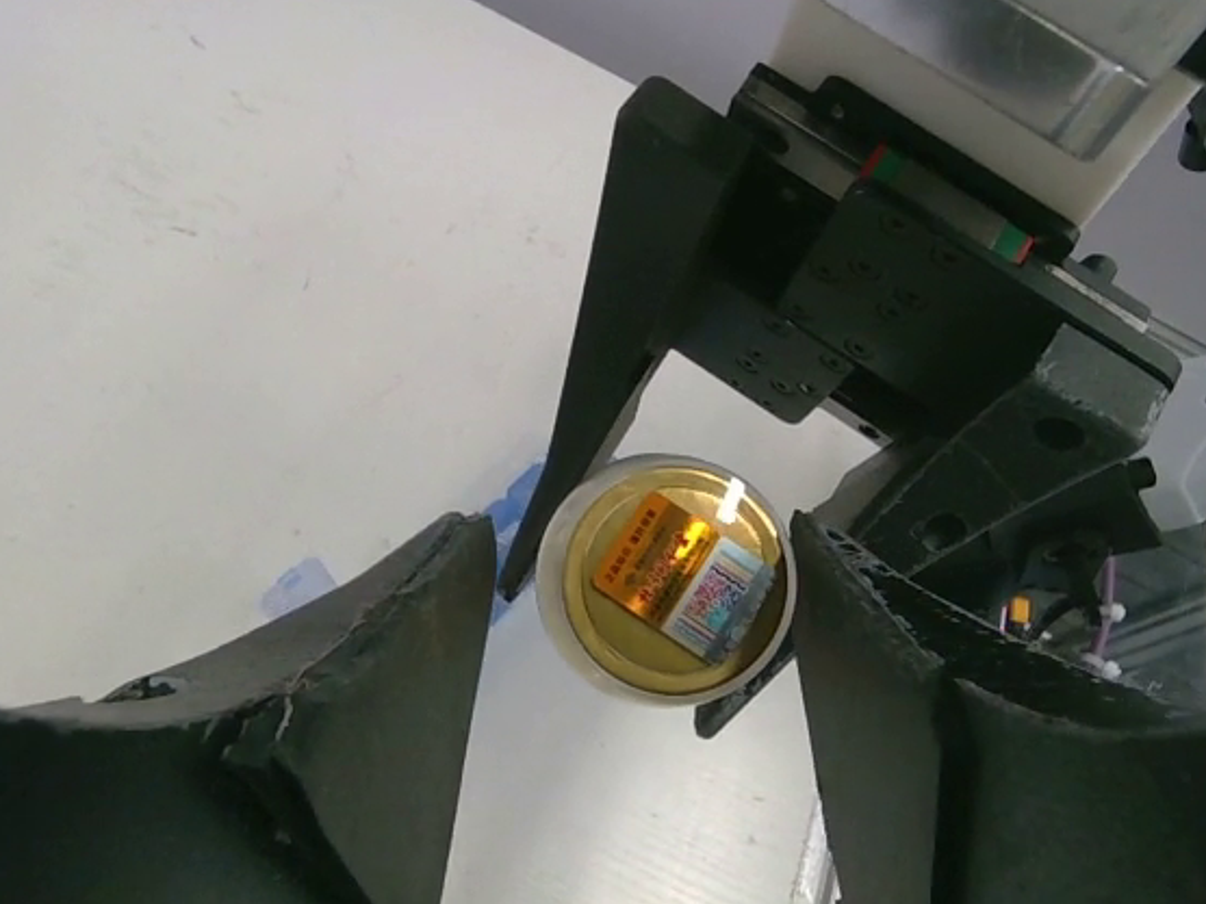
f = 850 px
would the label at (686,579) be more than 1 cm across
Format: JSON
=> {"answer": true}
